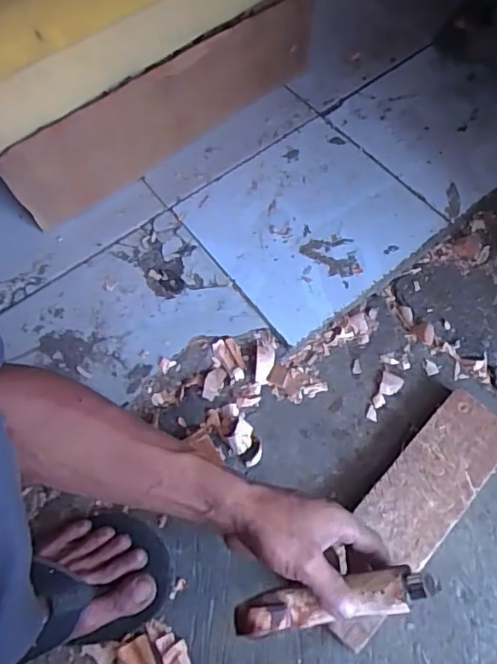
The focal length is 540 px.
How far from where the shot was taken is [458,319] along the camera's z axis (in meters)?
0.69

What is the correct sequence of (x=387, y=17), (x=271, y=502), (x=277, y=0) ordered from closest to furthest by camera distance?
(x=271, y=502) < (x=277, y=0) < (x=387, y=17)

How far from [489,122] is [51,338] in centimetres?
71.9

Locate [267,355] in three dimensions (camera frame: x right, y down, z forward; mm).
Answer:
(27, 26, 693)

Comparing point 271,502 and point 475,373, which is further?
point 475,373

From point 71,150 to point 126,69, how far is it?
0.411 feet

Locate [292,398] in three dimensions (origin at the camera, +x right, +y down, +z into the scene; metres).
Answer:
(0.056, 0.077, 0.673)

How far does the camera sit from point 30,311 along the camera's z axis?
75.3 cm

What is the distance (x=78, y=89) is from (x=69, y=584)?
1.760 ft

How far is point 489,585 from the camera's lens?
1.859 feet

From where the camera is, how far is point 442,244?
0.73 metres

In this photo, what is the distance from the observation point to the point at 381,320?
0.70 meters

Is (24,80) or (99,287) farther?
(99,287)

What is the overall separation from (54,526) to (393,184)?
0.61 m

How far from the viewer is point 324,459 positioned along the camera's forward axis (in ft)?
2.09

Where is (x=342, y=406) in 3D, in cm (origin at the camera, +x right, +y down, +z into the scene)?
(11.6, 8.6, 65.9)

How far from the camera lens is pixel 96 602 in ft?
1.90

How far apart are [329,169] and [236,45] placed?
0.22 metres

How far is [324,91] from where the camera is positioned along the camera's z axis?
864 millimetres

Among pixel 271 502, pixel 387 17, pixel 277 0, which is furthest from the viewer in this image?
pixel 387 17

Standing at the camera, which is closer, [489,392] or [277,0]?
[489,392]

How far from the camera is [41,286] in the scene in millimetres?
771

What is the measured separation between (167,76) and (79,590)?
1.952 feet
